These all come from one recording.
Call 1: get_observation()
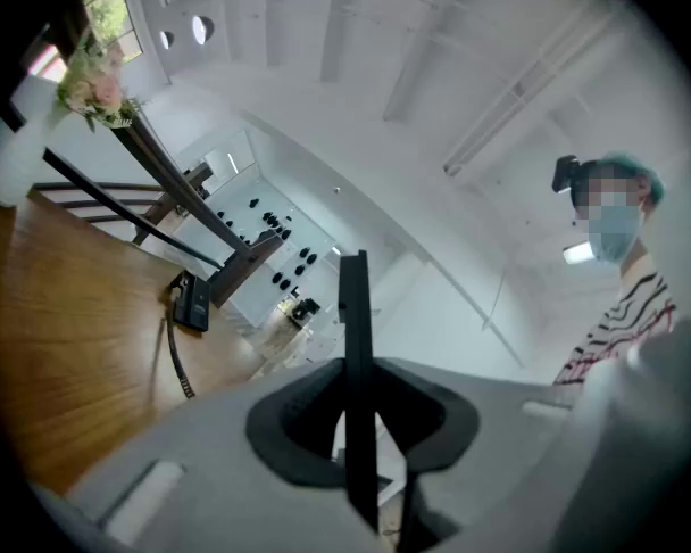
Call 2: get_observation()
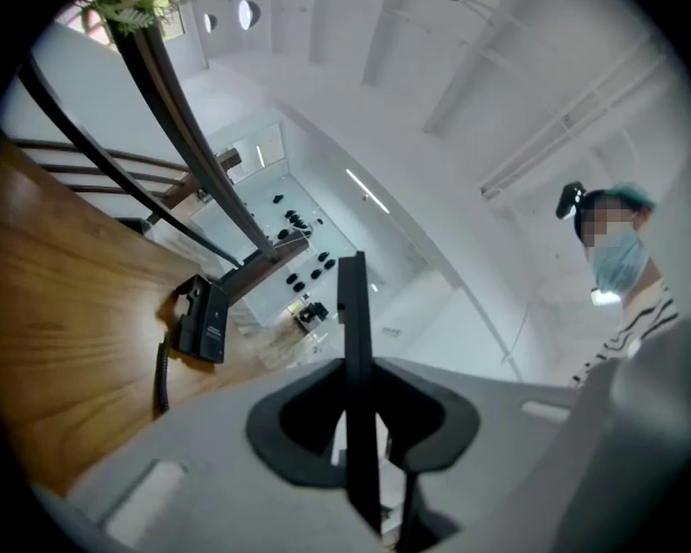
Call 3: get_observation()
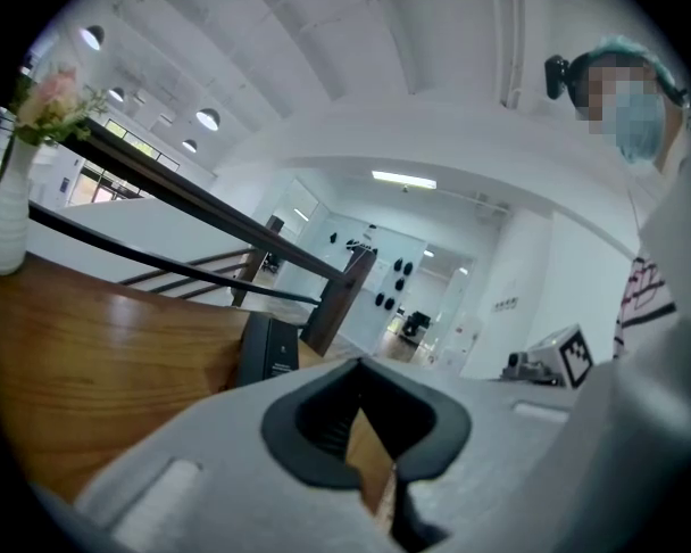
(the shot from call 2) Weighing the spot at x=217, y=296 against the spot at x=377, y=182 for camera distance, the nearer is the spot at x=217, y=296.
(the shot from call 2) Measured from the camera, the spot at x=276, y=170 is 11.8ft away.
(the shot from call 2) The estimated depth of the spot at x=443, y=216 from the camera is 5.6ft.
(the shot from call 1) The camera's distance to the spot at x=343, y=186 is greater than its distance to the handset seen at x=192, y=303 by 4.7ft.
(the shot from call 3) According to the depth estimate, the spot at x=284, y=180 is 10.2ft from the camera.
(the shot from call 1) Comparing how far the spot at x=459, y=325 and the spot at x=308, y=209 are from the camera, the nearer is the spot at x=459, y=325.
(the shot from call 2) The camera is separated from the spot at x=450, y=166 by 6.3ft.
